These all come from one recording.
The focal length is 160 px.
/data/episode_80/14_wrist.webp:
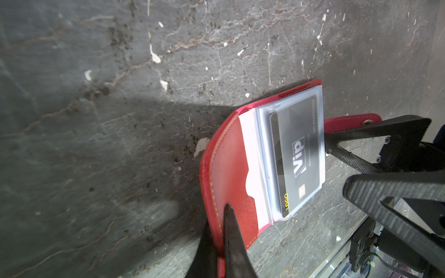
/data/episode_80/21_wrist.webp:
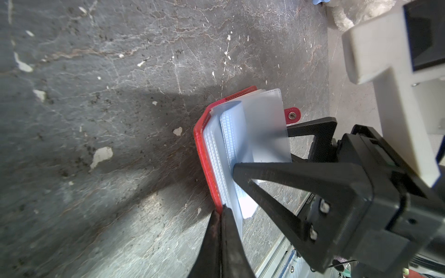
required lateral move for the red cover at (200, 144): left
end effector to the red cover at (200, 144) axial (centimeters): 1.3
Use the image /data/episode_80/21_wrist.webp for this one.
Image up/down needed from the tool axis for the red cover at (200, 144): up
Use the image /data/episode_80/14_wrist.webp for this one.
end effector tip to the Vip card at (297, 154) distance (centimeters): 7.7
